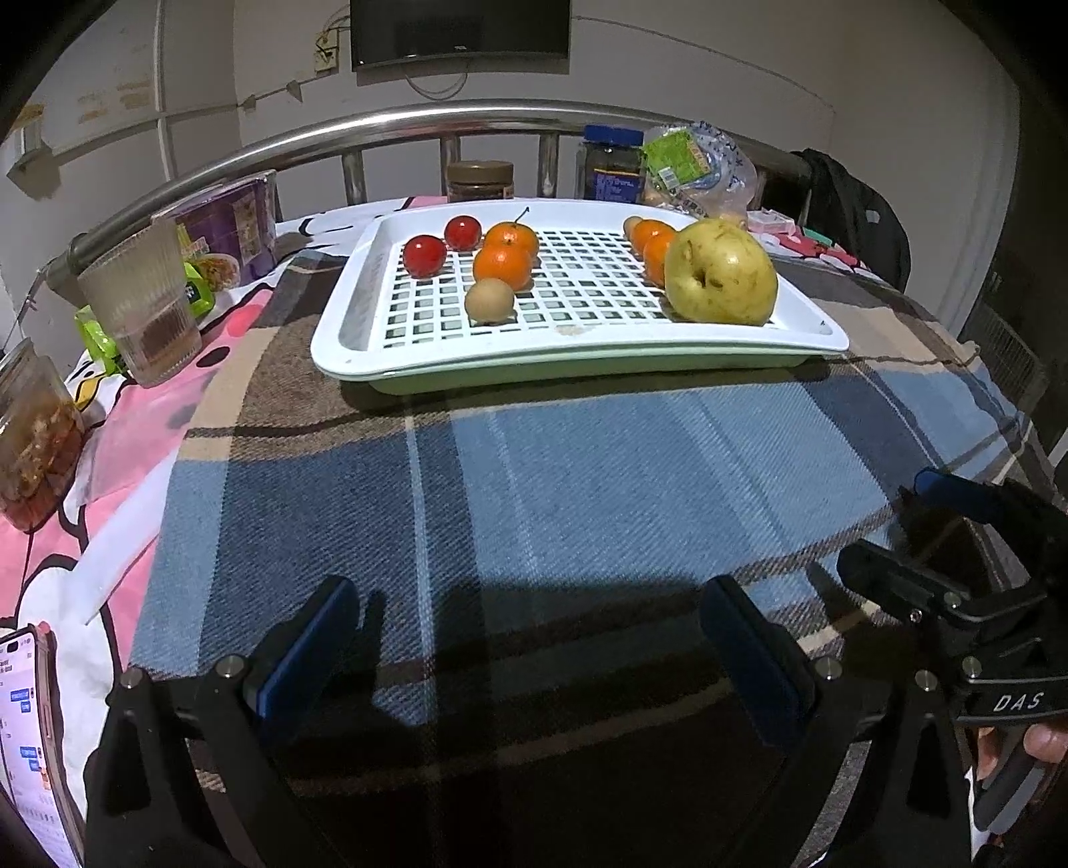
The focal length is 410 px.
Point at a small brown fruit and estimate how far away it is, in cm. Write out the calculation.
Pixel: (489, 299)
Edge pixels: (464, 301), (514, 301)
Size in pixels = 514 − 464 = 50 px
Actual size ≈ 2.6 cm
Depth = focal length × actual size / size in pixels = 410 × 2.6 / 50 = 21.3 cm
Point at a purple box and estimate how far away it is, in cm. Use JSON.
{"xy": [234, 228], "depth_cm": 25.4}
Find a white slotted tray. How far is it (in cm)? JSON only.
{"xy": [361, 321], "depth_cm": 20.7}
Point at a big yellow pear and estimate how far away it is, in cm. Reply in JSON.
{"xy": [721, 274], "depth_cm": 17.8}
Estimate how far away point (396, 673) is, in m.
0.110
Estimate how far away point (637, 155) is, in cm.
32.4
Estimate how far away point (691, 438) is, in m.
0.182
